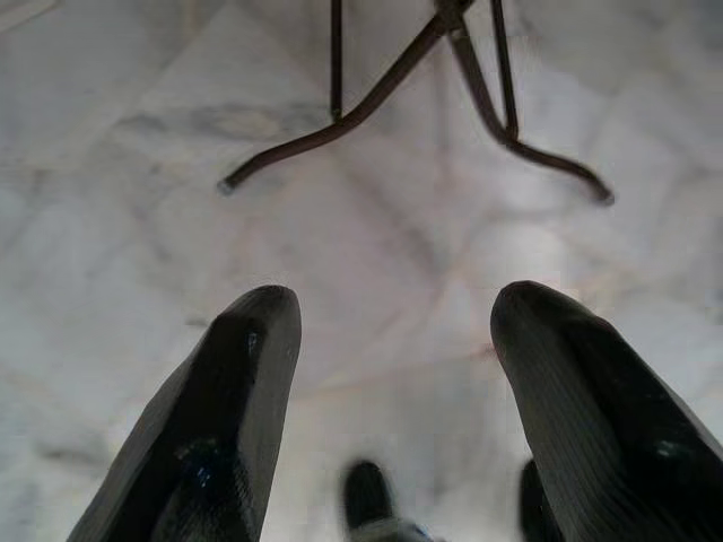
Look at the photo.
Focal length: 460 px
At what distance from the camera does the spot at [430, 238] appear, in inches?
29.9 inches

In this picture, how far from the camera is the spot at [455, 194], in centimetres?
78.6 centimetres

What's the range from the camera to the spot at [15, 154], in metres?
0.816 metres

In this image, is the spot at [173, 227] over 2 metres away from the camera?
no

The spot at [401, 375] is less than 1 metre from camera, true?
yes

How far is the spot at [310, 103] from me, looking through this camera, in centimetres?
83.3 centimetres

